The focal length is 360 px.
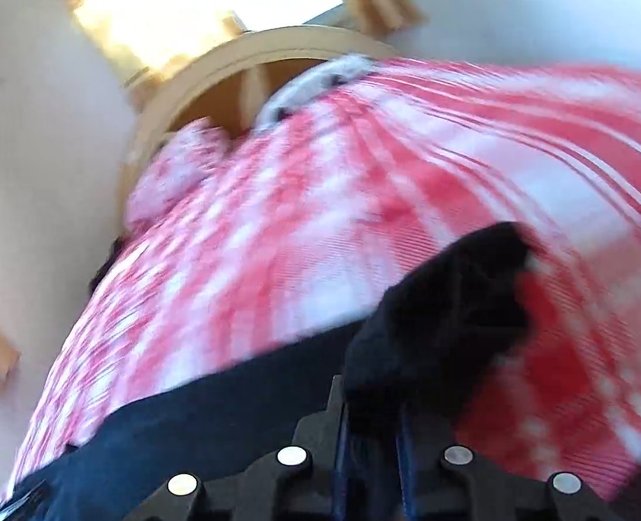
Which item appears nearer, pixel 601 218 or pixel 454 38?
pixel 601 218

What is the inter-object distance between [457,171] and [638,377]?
8.36 inches

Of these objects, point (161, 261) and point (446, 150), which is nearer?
point (446, 150)

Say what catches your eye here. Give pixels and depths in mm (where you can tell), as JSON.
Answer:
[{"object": "bed", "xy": [570, 240], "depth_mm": 170}, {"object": "pants", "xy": [447, 310]}]

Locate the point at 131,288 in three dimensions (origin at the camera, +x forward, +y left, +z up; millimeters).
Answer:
(802, 471, -59)

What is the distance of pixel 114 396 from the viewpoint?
0.397m

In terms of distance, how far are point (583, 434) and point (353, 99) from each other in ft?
3.610

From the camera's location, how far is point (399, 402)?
3.85 inches

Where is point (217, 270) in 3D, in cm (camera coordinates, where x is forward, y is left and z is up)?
(50.9, 15.0, -1.3)

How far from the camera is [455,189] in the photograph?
0.256m

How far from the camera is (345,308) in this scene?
0.232 meters

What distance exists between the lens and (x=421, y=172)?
0.334m

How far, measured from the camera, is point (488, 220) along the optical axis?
0.211 m

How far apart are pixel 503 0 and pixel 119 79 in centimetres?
210.1

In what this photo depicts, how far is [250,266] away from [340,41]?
168.2cm

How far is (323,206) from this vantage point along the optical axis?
0.464 meters

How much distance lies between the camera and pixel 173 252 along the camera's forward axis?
2.677 ft

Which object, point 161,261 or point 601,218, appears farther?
point 161,261
